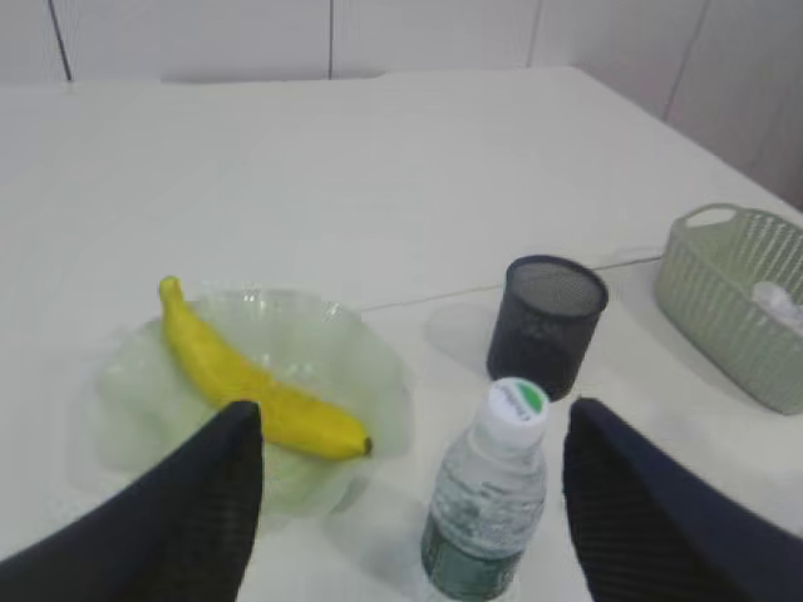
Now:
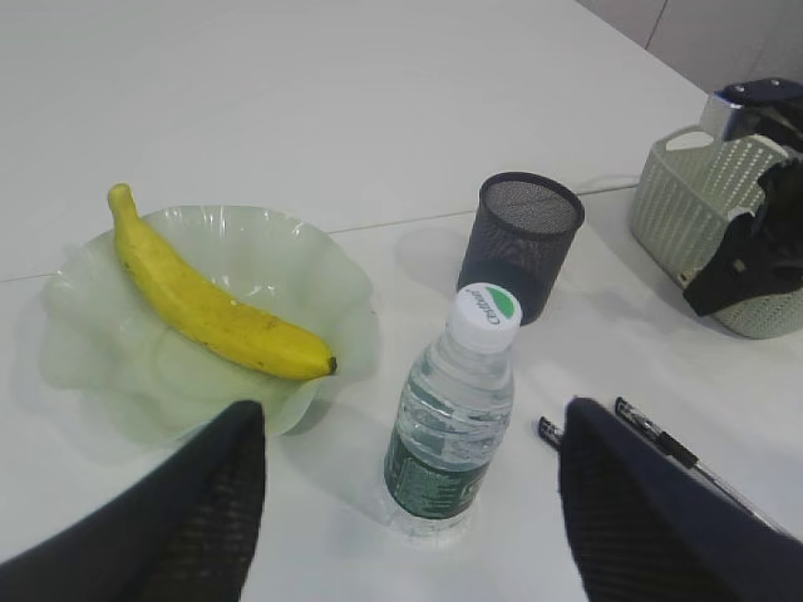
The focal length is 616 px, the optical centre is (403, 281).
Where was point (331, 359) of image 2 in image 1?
[367, 439]
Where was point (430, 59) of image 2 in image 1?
[455, 138]
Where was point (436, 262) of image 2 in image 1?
[465, 338]
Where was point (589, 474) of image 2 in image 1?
on the gripper
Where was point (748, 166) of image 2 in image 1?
[770, 240]
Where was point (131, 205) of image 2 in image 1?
[178, 294]
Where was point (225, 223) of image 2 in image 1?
[264, 305]
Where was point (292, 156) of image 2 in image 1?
[326, 235]
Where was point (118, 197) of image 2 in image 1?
[167, 288]
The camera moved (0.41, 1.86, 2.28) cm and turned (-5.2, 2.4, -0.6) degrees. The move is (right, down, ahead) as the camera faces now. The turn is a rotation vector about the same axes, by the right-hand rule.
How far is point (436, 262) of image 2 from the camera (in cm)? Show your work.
Match in image 1: (465, 338)
Lens distortion: small
With the camera's turn undone = (465, 338) rotated by (5.2, -2.4, 0.6) degrees = (439, 282)
Parallax in y = 282 − 262 = 20 px
Pixels from centre = 282 − 281 = 1 px
Depth = (focal length × move down − pixels from centre × move ahead) ÷ parallax = (616 × 1.86 − 1 × 2.28) ÷ 20 = (1145.76 − 2.28) ÷ 20 = 1143.48 ÷ 20 = 57.2 cm
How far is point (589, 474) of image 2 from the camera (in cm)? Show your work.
Match in image 1: it moves with the camera, so can't triangulate
Depth ≈ 10.2 cm
